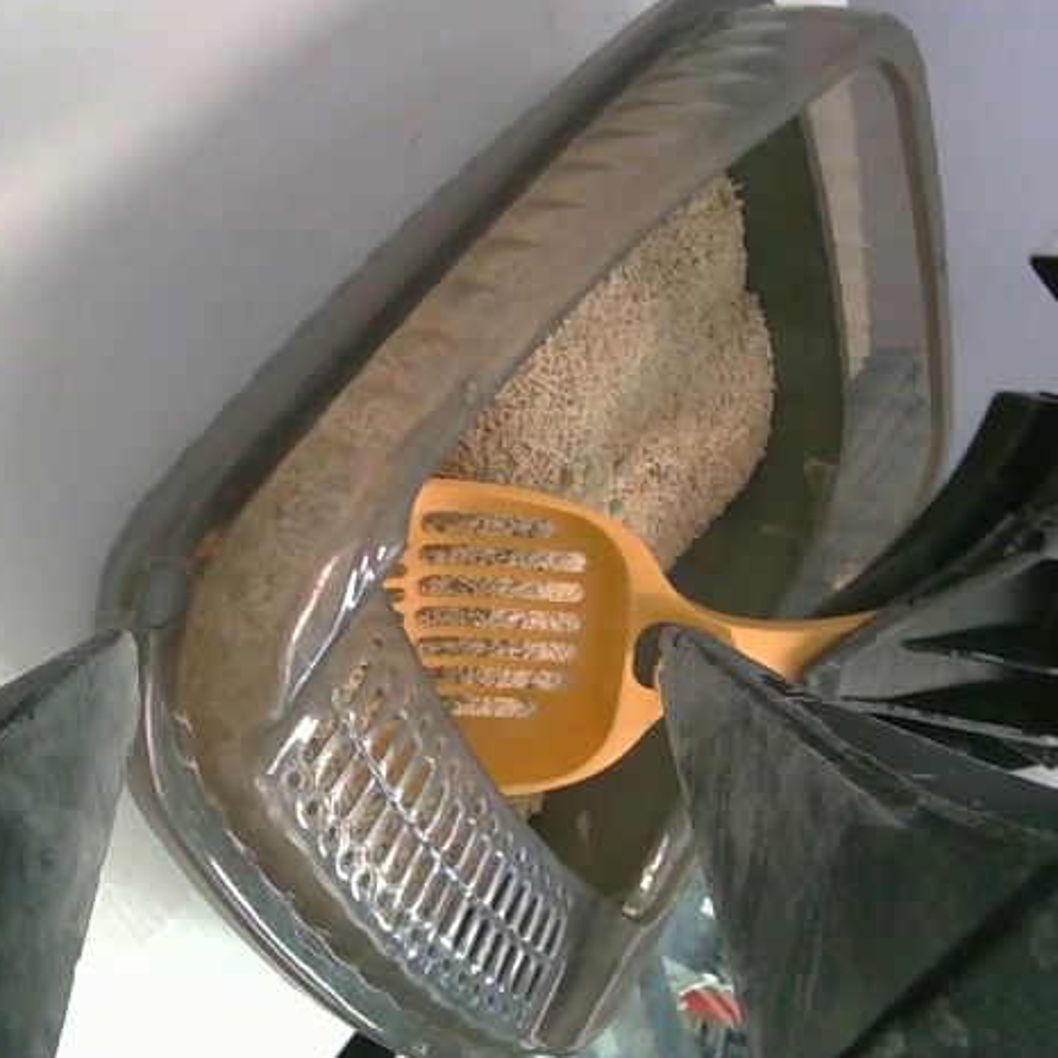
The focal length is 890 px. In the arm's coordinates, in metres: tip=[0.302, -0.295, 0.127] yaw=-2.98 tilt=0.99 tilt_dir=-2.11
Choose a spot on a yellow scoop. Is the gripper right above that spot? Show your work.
Yellow scoop: pixel (523, 593)
Going straight down, the gripper lands at: (246, 604)
Error right in the picture ~ 0.117 m
Error up in the picture ~ -0.023 m
Picture right, in the arm's axes = (cos(yaw), sin(yaw)) = (cos(-2.98), sin(-2.98)) = (-0.987, -0.161)
Picture up, in the arm's axes = (-sin(yaw), cos(yaw)) = (0.161, -0.987)
Move = error right * picture right + error up * picture up = 0.117 * (-0.987, -0.161) + (-0.023) * (0.161, -0.987) = (-0.119, 0.004) m
New position = tip + move = (0.302, -0.295) + (-0.119, 0.004) = (0.183, -0.291) m
Distance to move = sqrt((-0.119)**2 + 0.004**2) = 0.119 m
Lined up (within 0.02 m)? 0.119 >= 0.02, so no
